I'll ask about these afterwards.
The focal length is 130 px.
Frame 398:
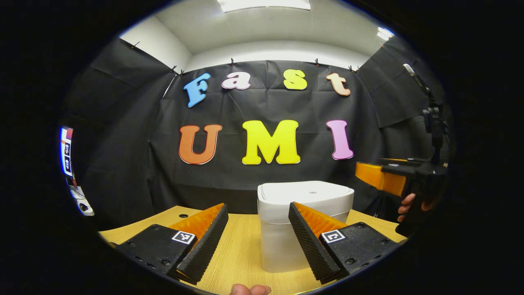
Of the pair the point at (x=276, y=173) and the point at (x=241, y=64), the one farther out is the point at (x=241, y=64).
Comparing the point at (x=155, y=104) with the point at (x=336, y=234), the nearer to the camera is the point at (x=336, y=234).
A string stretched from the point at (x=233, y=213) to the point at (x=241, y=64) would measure 120.3 centimetres.
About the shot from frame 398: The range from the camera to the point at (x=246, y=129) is 72.0 centimetres.
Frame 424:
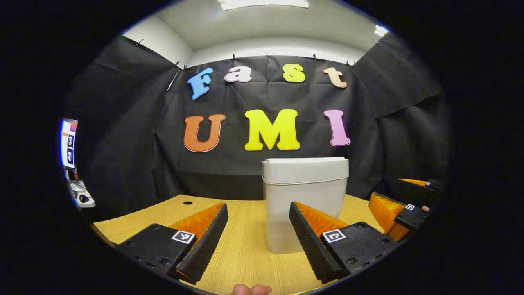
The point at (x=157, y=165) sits 67.2 centimetres from the camera.
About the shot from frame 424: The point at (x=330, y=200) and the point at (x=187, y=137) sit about 82.4 centimetres from each other.
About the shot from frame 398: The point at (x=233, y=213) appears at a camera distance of 65.1 centimetres.
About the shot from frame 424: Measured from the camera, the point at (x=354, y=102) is 72.2 centimetres away.
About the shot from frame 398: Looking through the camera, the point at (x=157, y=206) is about 60.2 centimetres away.
